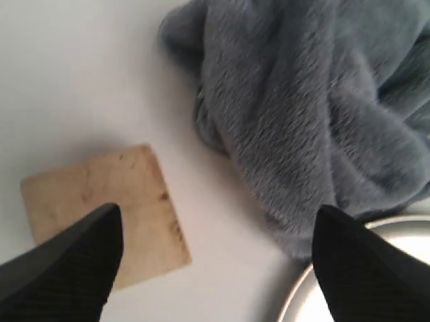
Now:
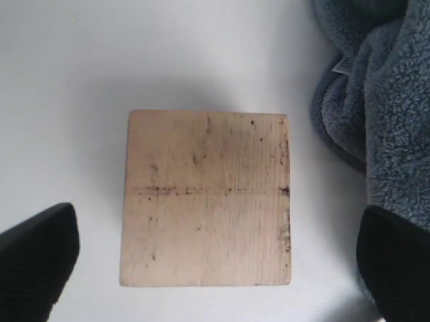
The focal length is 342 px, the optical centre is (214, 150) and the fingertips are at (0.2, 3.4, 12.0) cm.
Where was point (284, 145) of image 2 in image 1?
[152, 164]
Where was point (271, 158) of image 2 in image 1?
[144, 177]
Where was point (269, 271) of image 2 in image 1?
[172, 258]
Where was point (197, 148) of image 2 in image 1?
[83, 190]
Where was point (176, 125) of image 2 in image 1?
[60, 179]
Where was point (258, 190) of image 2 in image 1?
[142, 204]
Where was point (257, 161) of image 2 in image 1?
[134, 183]
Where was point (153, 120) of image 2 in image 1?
[41, 181]
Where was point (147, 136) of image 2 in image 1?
[39, 194]
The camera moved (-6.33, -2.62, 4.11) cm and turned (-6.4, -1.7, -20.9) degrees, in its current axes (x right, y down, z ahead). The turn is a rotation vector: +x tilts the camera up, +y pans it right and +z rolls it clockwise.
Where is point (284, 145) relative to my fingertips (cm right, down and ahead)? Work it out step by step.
Same point in image 1: (152, 164)
Lens distortion: small
Corrected for the turn = (152, 164) rotated by (6.4, 1.7, 20.9) degrees = (168, 105)
Parallax in x = 168 - 284 = -116 px
Pixels from centre = 168 - 214 = -46 px
Depth = (focal length * move right - pixels from centre * move ahead) / parallax = (342 * (-6.33) - (-46) * 4.11) / (-116) = (-2164.86 - (-189.06)) / (-116) = -1975.8 / (-116) = 17.0 cm
Right of the camera = (x - centre x) * depth / focal length = (284 - 214) * 17.0 / 342 = 3.5 cm
Down from the camera = (y - centre y) * depth / focal length = (145 - 150) * 17.0 / 342 = -0.2 cm
From the fingertips = (right, down, depth) - fingertips = (3.5, -0.2, 17.0) - (0.2, 3.4, 12.0) = (3.3, -3.6, 5.0) cm
Between the fingers? no
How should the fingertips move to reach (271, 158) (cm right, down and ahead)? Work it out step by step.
Same point in image 1: (144, 177)
Lens distortion: small
Corrected for the turn = (144, 177) rotated by (6.4, 1.7, 20.9) degrees = (156, 115)
Parallax in x = 156 - 271 = -115 px
Pixels from centre = 156 - 214 = -58 px
Depth = (focal length * move right - pixels from centre * move ahead) / parallax = (342 * (-6.33) - (-58) * 4.11) / (-115) = (-2164.86 - (-238.38)) / (-115) = -1926.48 / (-115) = 16.8 cm
Right of the camera = (x - centre x) * depth / focal length = (271 - 214) * 16.8 / 342 = 2.8 cm
Down from the camera = (y - centre y) * depth / focal length = (158 - 150) * 16.8 / 342 = 0.4 cm
From the fingertips = (right, down, depth) - fingertips = (2.8, 0.4, 16.8) - (0.2, 3.4, 12.0) = (2.6, -3.0, 4.8) cm
Between the fingers? no
